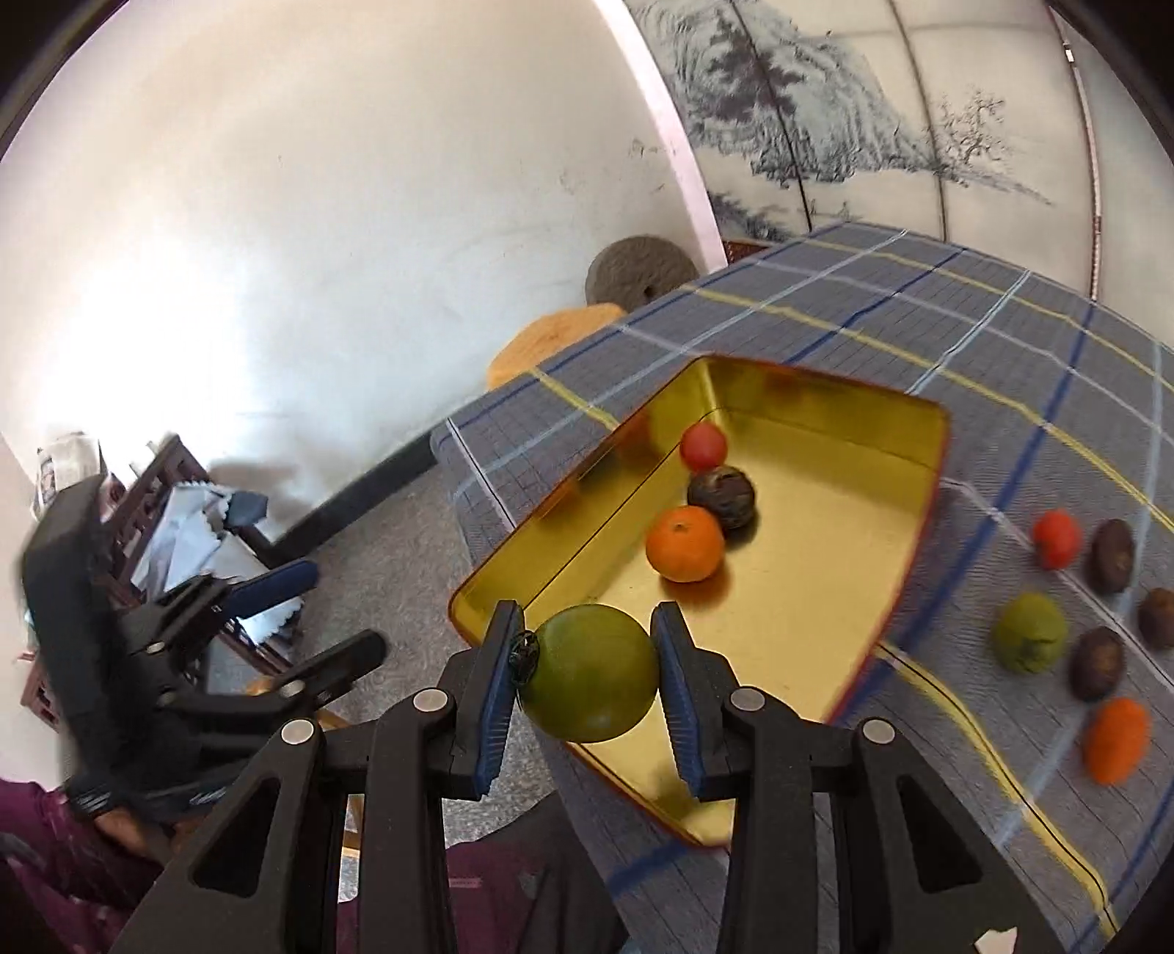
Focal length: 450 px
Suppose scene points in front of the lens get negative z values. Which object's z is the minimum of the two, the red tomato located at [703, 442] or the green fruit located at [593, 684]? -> the red tomato
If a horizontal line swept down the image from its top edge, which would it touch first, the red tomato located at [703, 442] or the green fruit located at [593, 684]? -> the red tomato
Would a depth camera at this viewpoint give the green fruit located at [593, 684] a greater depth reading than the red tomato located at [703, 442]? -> no
